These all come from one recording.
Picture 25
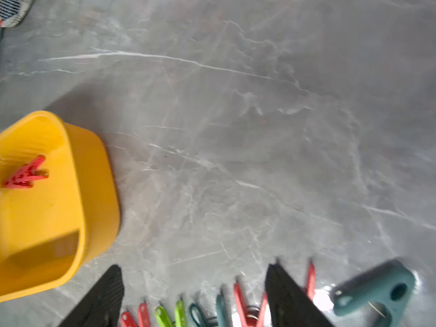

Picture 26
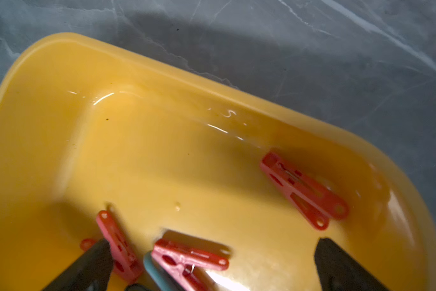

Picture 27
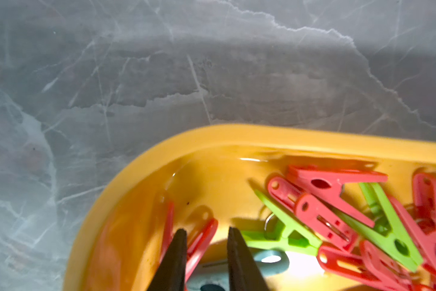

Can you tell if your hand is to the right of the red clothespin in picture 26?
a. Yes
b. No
b.
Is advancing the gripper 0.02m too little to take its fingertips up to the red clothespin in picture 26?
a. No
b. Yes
b.
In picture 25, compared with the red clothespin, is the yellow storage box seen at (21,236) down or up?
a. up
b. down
a.
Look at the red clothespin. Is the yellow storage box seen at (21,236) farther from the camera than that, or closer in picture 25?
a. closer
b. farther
b.
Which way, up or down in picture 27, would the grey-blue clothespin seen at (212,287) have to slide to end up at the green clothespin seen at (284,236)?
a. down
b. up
b.
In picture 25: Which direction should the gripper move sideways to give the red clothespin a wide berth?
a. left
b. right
a.
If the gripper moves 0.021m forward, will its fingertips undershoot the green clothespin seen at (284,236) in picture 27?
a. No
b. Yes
a.
